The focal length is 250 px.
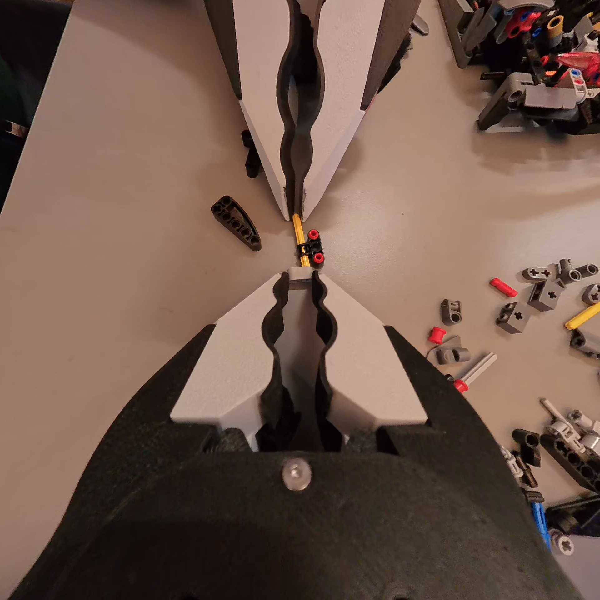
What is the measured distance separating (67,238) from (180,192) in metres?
0.07

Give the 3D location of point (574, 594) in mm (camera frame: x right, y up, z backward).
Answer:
(43, -46, -40)

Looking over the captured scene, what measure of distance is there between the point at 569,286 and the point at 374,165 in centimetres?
14.8

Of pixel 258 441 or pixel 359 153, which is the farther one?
pixel 359 153

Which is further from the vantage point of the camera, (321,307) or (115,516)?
(321,307)

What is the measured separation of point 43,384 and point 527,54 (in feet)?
1.20

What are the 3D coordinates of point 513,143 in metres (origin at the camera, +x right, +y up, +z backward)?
(0.159, 0.116, -0.187)

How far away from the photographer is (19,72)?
0.812 feet

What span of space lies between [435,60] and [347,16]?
0.16m

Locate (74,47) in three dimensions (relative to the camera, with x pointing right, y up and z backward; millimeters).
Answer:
(-174, 195, -194)

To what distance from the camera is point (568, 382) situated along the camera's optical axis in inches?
5.73

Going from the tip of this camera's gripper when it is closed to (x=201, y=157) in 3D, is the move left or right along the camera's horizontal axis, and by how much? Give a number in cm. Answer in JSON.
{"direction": "left", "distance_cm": 6.9}

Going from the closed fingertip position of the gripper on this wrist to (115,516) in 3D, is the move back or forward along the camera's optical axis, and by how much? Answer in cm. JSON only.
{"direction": "back", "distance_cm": 10.9}

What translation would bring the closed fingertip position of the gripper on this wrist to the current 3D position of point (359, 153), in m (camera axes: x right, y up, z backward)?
(0.042, 0.090, -0.028)

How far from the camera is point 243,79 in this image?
0.392 feet

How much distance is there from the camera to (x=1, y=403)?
13.2 centimetres

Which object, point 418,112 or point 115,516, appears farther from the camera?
point 418,112

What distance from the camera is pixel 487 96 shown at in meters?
0.20

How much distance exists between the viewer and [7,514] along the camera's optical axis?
12.1cm

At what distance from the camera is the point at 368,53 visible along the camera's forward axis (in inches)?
4.20

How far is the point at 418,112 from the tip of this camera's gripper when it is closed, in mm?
161

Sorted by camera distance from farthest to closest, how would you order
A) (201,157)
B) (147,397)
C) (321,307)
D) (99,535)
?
(201,157)
(321,307)
(147,397)
(99,535)

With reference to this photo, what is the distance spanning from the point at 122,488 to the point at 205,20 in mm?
313

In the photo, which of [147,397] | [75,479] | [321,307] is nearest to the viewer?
[147,397]

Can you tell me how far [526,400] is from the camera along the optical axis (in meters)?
0.14

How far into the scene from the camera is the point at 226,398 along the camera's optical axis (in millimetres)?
67

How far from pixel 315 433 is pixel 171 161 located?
0.20 m
